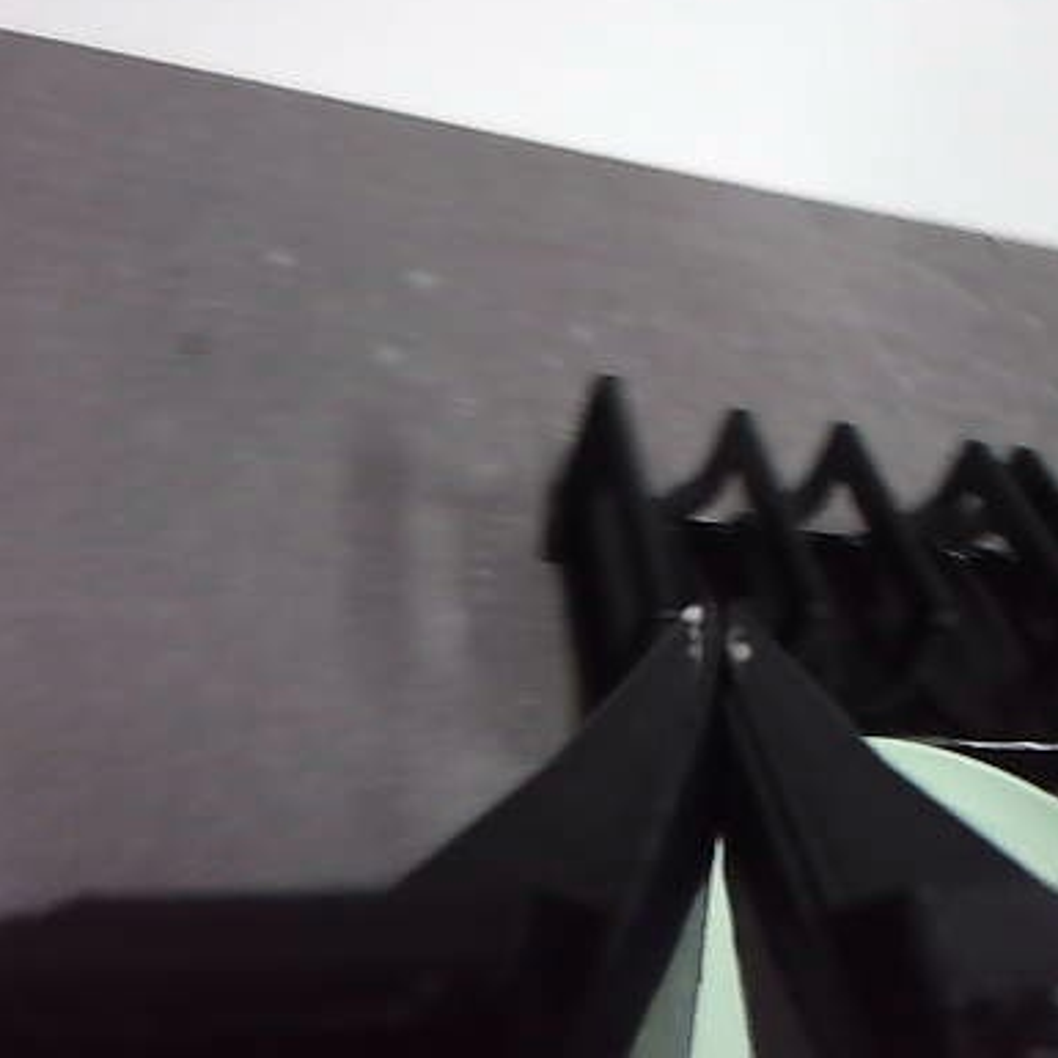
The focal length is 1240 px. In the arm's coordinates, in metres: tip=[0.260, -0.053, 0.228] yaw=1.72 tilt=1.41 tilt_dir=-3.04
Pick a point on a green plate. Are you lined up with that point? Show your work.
Green plate: pixel (1020, 820)
Where the gripper would land if lowered vertically: below the image
Offset right in the image ≈ 0.167 m
Offset up in the image ≈ 0.196 m
Image right, in the arm's axes = (cos(yaw), sin(yaw)) = (cos(1.72), sin(1.72)) = (-0.149, 0.989)
Image up, in the arm's axes = (-sin(yaw), cos(yaw)) = (-0.989, -0.149)
Move = offset right × image right + offset up × image up = 0.167 × (-0.149, 0.989) + 0.196 × (-0.989, -0.149) = (-0.219, 0.136) m
Target = tip + move = (0.260, -0.053) + (-0.219, 0.136) = (0.041, 0.083) m
Distance to move = √((-0.219)² + 0.136²) = 0.258 m
Lined up (within 0.02 m)? 0.258 ≥ 0.02, so no
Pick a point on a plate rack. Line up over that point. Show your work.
Plate rack: pixel (1026, 592)
Where the gripper would land if lowered vertically: below the image
Offset right in the image ≈ 0.184 m
Offset up in the image ≈ 0.298 m
Image right, in the arm's axes = (cos(yaw), sin(yaw)) = (cos(1.72), sin(1.72)) = (-0.149, 0.989)
Image up, in the arm's axes = (-sin(yaw), cos(yaw)) = (-0.989, -0.149)
Move = offset right × image right + offset up × image up = 0.184 × (-0.149, 0.989) + 0.298 × (-0.989, -0.149) = (-0.322, 0.138) m
Target = tip + move = (0.260, -0.053) + (-0.322, 0.138) = (-0.062, 0.085) m
Distance to move = √((-0.322)² + 0.138²) = 0.350 m
Lined up before moving (within 0.02 m)? 0.350 ≥ 0.02, so no
